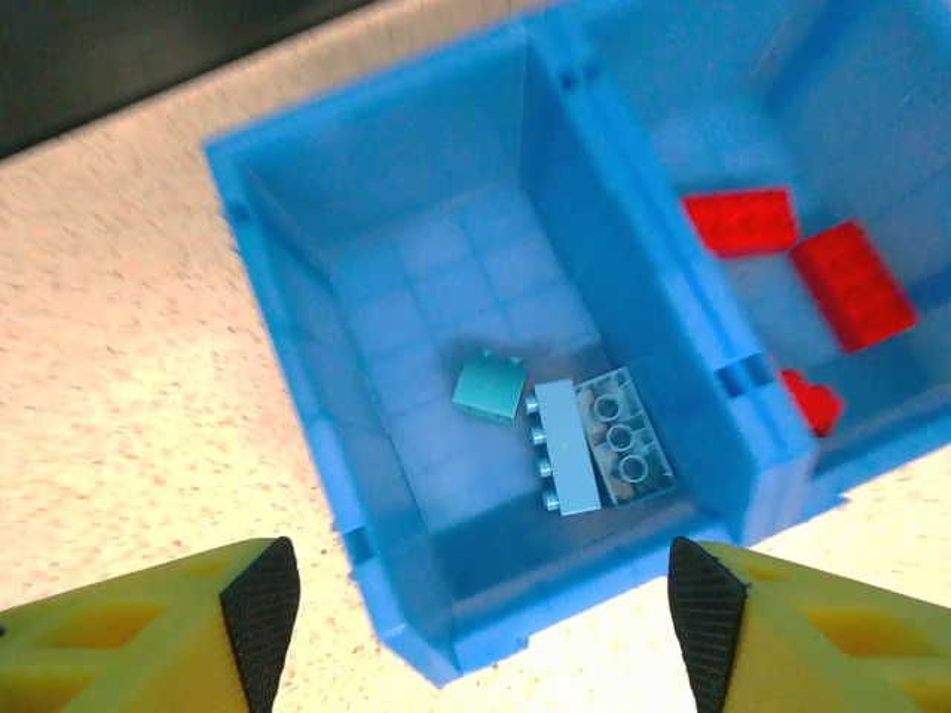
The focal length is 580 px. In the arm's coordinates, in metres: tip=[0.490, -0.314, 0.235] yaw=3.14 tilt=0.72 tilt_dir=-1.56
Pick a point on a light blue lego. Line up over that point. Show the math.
Light blue lego: at (553, 404)
Where the gripper would land: (490, 522)
Error right in the picture ~ 0.031 m
Error up in the picture ~ 0.056 m
Picture right, in the arm's axes = (cos(yaw), sin(yaw)) = (cos(3.14), sin(3.14)) = (-1.000, 0.002)
Picture up, in the arm's axes = (-sin(yaw), cos(yaw)) = (-0.002, -1.000)
Move = error right * picture right + error up * picture up = 0.031 * (-1.000, 0.002) + 0.056 * (-0.002, -1.000) = (-0.031, -0.056) m
Goal = tip + move = (0.490, -0.314) + (-0.031, -0.056) = (0.459, -0.370) m
Length of the move = sqrt((-0.031)**2 + (-0.056)**2) = 0.064 m
Already lined up (within 0.02 m)? 0.064 >= 0.02, so no
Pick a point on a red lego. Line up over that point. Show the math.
Red lego: at (864, 300)
Where the gripper would land: (490, 522)
Error right in the picture ~ 0.195 m
Error up in the picture ~ 0.110 m
Picture right, in the arm's axes = (cos(yaw), sin(yaw)) = (cos(3.14), sin(3.14)) = (-1.000, 0.002)
Picture up, in the arm's axes = (-sin(yaw), cos(yaw)) = (-0.002, -1.000)
Move = error right * picture right + error up * picture up = 0.195 * (-1.000, 0.002) + 0.110 * (-0.002, -1.000) = (-0.195, -0.110) m
Goal = tip + move = (0.490, -0.314) + (-0.195, -0.110) = (0.295, -0.424) m
Length of the move = sqrt((-0.195)**2 + (-0.110)**2) = 0.224 m
Already lined up (within 0.02 m)? 0.224 >= 0.02, so no
